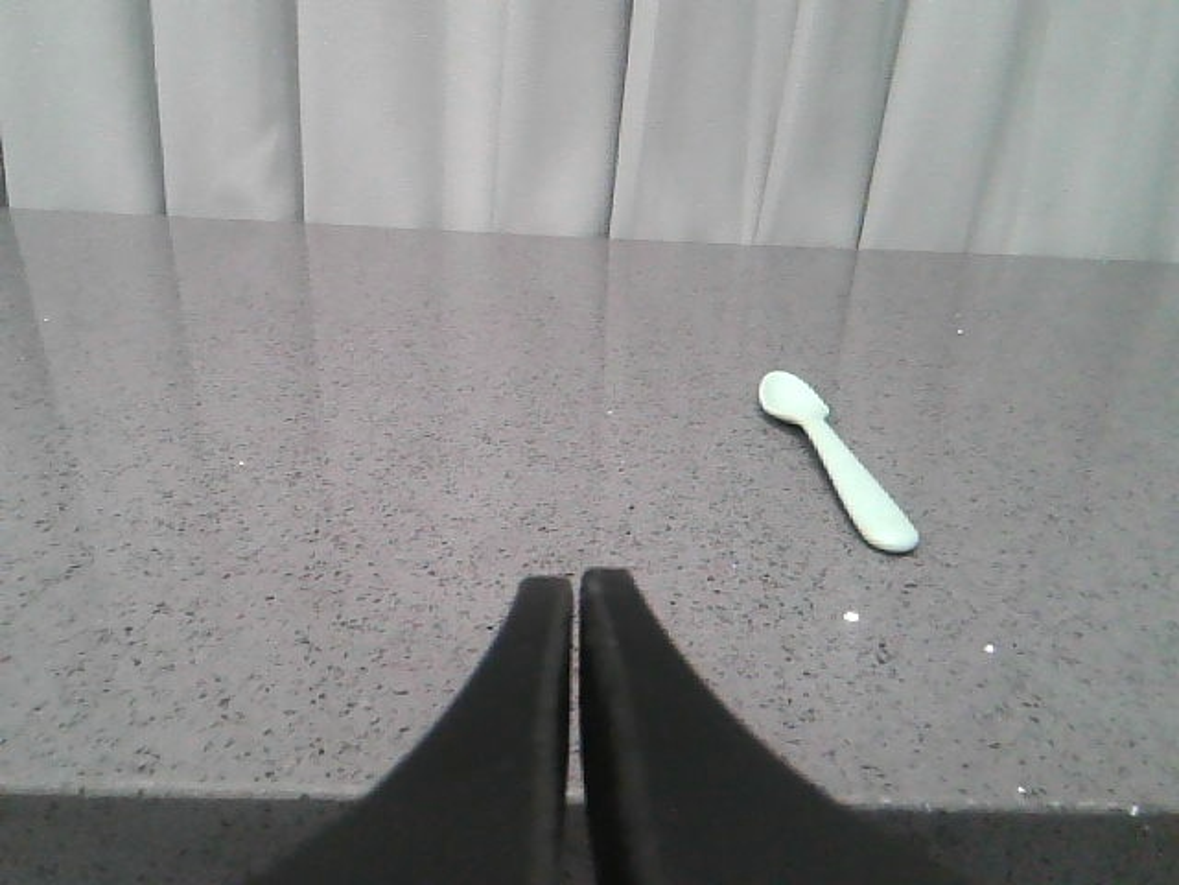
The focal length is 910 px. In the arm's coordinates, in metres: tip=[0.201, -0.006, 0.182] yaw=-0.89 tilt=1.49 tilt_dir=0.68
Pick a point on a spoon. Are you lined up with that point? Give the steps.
Spoon: at (787, 397)
Going straight down, the gripper lands: below the image
Gap right in the image: about 0.122 m
Gap up in the image: about 0.325 m
Image right, in the arm's axes = (cos(yaw), sin(yaw)) = (cos(-0.89), sin(-0.89)) = (0.629, -0.777)
Image up, in the arm's axes = (-sin(yaw), cos(yaw)) = (0.777, 0.629)
Move = gap right * image right + gap up * image up = 0.122 * (0.629, -0.777) + 0.325 * (0.777, 0.629) = (0.329, 0.110) m
Goal = tip + move = (0.201, -0.006) + (0.329, 0.110) = (0.530, 0.104) m
Distance to move = sqrt(0.329^2 + 0.110^2) = 0.347 m
Lined up (within 0.02 m)? 0.347 >= 0.02, so no
